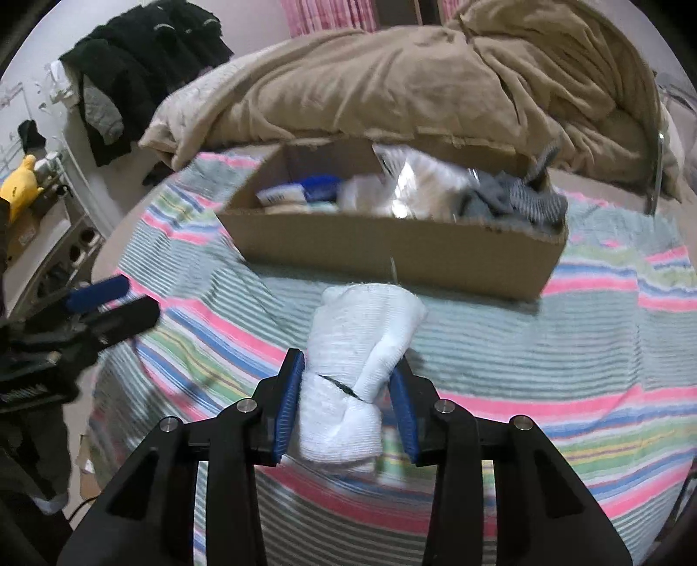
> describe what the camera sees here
A black gripper with blue pads is around a white rolled cloth item over a striped bedspread, with an open box of odds and ends behind it and rumpled bedding at the back.
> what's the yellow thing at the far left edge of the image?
looks like a yellow toy
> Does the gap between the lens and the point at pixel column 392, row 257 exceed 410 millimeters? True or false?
false
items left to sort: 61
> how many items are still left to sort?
There are 61 items left to sort.
